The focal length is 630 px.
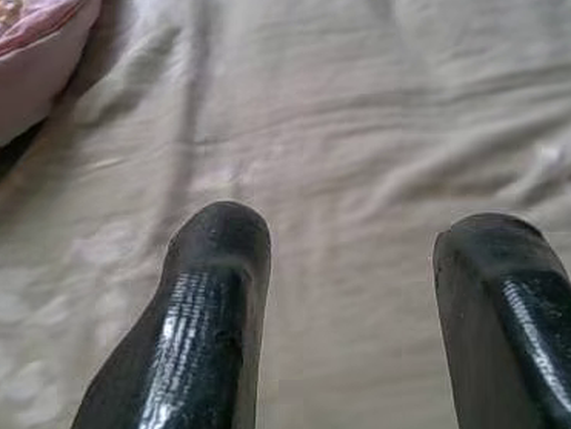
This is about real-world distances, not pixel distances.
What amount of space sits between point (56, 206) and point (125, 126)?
7.7 centimetres

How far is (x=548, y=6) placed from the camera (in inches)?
18.85

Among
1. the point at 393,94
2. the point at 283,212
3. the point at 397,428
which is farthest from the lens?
the point at 393,94

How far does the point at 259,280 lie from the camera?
0.084 m

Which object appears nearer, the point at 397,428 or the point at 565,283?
the point at 565,283

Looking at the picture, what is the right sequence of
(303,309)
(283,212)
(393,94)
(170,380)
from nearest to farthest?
(170,380) < (303,309) < (283,212) < (393,94)

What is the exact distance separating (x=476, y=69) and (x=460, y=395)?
1.290 feet

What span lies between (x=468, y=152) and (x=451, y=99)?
0.053 m

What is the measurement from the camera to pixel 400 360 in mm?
311

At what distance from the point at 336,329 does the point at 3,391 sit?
6.99 inches

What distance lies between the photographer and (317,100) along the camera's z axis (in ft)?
1.454

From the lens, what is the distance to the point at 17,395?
32.6 centimetres

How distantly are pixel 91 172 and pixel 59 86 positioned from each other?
0.263 feet

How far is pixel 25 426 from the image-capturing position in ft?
1.032

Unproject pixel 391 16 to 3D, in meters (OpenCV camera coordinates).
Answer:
(0.085, -0.160, 0.495)

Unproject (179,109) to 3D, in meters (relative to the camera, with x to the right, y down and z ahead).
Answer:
(-0.077, -0.076, 0.451)

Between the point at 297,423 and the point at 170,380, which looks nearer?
the point at 170,380

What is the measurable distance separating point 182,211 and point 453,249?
31.4cm

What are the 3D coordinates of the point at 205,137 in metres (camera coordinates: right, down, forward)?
(-0.056, -0.053, 0.432)

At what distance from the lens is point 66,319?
13.93 inches

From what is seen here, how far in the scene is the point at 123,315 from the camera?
0.350 m

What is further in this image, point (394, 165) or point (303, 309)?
point (394, 165)

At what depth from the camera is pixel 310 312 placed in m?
0.336
